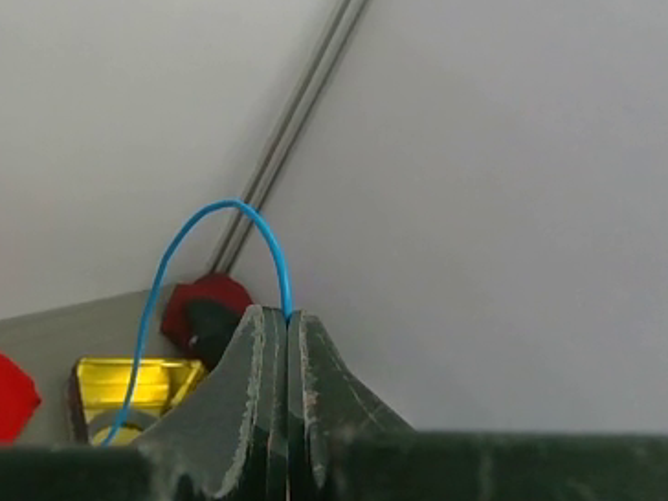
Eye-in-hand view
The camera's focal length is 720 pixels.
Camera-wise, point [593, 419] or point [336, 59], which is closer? point [593, 419]
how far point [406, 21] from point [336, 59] approximately 4.4 inches
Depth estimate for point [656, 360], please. approximately 29.2 inches
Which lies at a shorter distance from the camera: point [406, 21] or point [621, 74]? point [621, 74]
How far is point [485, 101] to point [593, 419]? approximately 14.5 inches
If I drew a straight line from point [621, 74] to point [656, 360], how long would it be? approximately 11.4 inches
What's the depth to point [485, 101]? approximately 32.3 inches
